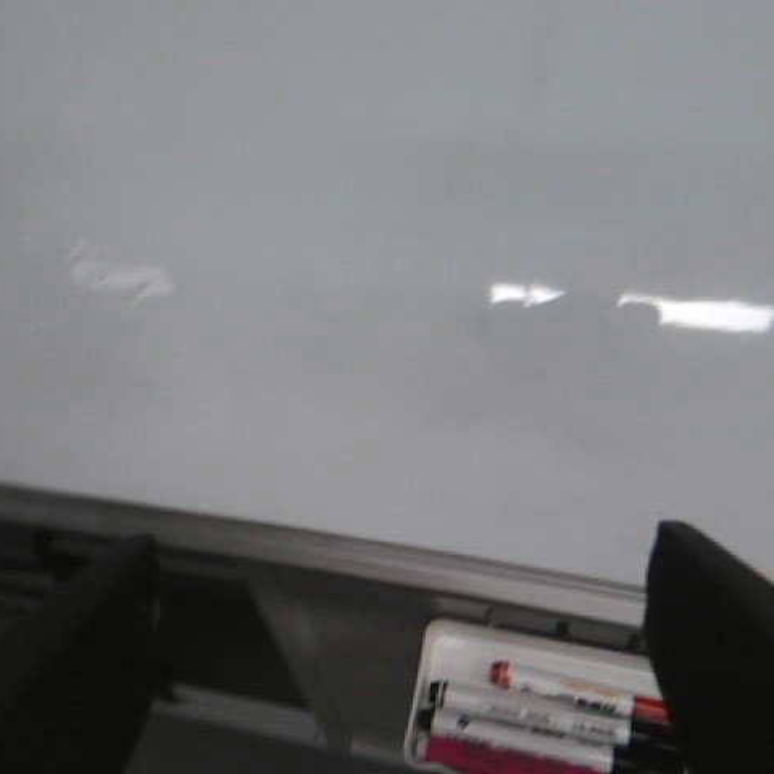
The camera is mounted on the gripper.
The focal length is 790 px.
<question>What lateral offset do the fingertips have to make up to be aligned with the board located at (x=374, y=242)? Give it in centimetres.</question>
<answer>About 1.3 cm to the left.</answer>
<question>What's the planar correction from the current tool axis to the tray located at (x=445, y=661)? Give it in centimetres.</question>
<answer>Move the gripper 2.4 cm to the right and 25.4 cm down.</answer>
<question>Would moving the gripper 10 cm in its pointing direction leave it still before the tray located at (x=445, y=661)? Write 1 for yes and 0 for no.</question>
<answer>1</answer>
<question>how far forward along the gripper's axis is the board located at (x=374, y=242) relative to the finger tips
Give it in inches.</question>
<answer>Approx. 9.0 in.</answer>
